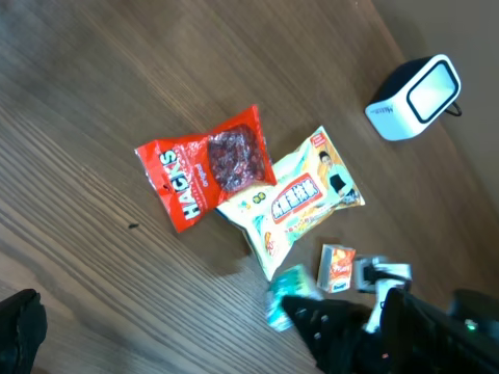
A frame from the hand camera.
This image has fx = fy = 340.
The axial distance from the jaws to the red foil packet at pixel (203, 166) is 31 cm.
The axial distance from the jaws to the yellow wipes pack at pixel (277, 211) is 34 cm.
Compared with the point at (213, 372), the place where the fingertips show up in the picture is higher.
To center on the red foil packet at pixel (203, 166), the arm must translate left.
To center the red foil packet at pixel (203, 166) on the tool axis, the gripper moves 1 cm to the left and 9 cm down.
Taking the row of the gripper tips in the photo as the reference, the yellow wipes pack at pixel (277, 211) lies above it.
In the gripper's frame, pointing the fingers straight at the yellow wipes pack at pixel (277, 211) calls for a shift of 9 cm to the right and 16 cm down.
